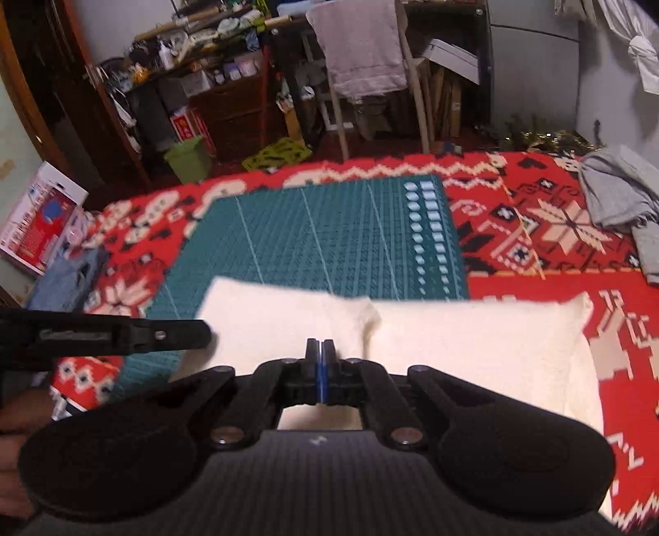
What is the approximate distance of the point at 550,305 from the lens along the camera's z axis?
0.576 ft

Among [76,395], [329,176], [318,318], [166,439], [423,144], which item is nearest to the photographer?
[166,439]

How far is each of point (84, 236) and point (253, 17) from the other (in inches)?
57.37

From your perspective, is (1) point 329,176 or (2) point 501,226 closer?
(2) point 501,226

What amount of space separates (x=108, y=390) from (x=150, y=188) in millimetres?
1985

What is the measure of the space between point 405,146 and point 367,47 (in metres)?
0.631

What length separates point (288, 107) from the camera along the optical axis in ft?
4.761

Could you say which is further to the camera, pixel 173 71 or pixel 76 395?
pixel 173 71

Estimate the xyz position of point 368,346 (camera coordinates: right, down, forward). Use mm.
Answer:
(25, 50, 190)

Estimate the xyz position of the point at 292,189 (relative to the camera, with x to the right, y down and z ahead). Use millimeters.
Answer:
(-46, -99, 377)

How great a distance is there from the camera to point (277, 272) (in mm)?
278

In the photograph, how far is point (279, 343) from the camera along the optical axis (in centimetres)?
19.0

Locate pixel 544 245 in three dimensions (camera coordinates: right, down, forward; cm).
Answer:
(20.0, -2.1, 23.2)

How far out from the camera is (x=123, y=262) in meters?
0.357

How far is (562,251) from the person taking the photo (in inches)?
8.77

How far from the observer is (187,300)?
0.913 ft

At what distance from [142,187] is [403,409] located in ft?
7.597

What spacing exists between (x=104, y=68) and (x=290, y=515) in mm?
2376

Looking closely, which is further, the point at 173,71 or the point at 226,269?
the point at 173,71

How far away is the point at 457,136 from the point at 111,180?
2676mm

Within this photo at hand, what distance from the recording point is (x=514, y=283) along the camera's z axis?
0.707 ft

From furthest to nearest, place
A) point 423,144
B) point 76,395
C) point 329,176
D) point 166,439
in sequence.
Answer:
point 423,144 > point 329,176 > point 76,395 > point 166,439

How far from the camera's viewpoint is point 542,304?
180 millimetres
